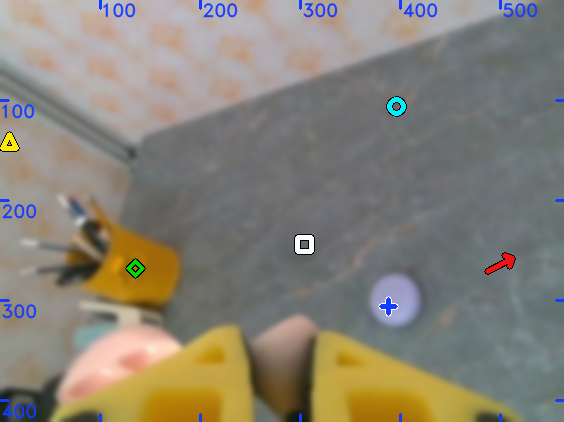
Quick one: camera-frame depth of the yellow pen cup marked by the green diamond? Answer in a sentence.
The yellow pen cup marked by the green diamond sits about 63.2 centimeters away.
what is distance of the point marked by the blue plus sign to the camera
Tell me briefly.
About 47.3 centimeters.
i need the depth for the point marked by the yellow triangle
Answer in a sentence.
It's 77.7 centimeters away.
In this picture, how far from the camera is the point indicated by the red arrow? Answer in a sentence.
The depth is 44.4 centimeters.
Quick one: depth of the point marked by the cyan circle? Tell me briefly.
Estimated at 58.8 centimeters.
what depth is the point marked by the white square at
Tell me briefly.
58.6 centimeters.
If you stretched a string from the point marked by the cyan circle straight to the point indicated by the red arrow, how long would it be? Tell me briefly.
Approximately 23.1 centimeters.
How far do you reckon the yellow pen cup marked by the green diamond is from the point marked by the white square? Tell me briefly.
21.8 centimeters or so.
